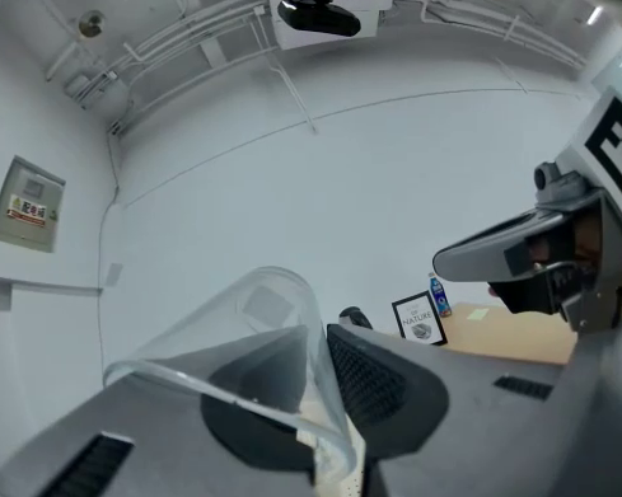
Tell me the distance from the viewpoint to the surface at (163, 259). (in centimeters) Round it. Around 105 centimeters.
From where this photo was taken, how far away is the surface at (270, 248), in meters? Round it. Close to 1.00 meters.
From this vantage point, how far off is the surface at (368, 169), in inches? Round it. 40 inches.
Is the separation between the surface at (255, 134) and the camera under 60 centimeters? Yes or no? no
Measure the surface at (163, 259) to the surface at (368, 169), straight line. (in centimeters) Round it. Somewhere around 137 centimeters.
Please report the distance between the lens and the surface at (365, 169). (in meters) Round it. About 1.02 meters.
